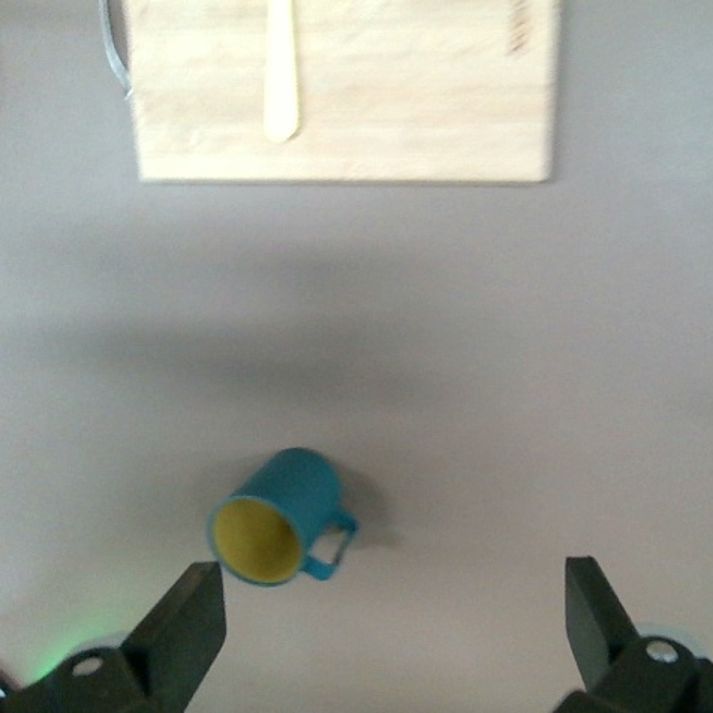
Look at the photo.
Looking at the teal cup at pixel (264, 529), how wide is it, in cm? 11.1 cm.
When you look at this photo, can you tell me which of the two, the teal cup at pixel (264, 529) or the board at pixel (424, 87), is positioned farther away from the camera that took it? The teal cup.
